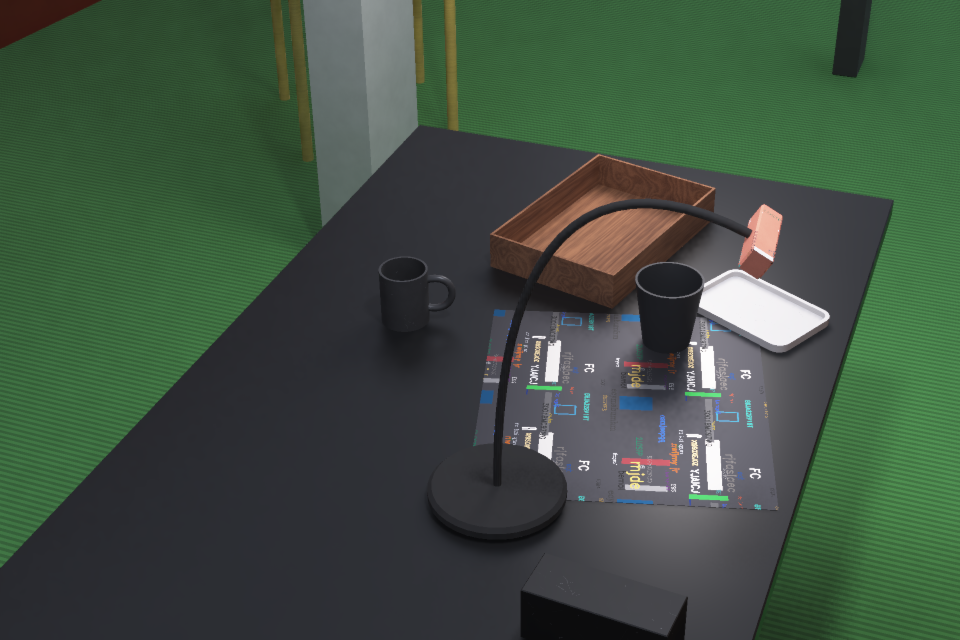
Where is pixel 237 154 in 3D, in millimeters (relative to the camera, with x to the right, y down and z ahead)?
(-620, -423, 3786)

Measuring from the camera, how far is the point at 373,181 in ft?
7.69

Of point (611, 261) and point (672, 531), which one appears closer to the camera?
point (672, 531)

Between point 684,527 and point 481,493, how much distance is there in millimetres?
230

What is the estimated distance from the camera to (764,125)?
3.88 meters

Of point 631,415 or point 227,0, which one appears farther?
point 227,0

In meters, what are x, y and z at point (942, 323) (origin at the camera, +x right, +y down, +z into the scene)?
(0.963, 0.007, 3.086)

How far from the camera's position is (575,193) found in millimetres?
2264

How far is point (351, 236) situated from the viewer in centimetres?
220.0

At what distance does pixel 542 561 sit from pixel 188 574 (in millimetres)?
389

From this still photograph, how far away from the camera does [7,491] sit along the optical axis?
267.9cm

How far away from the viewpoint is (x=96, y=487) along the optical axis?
1.72m

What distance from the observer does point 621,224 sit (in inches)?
87.04

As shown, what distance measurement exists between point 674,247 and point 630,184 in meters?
0.18

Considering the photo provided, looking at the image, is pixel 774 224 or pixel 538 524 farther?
pixel 538 524

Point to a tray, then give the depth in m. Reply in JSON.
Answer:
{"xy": [760, 311], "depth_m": 2.007}

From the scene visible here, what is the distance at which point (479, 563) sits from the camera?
1605 millimetres

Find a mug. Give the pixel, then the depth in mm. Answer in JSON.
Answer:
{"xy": [409, 293], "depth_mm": 1952}

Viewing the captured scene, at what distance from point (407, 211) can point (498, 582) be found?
824mm
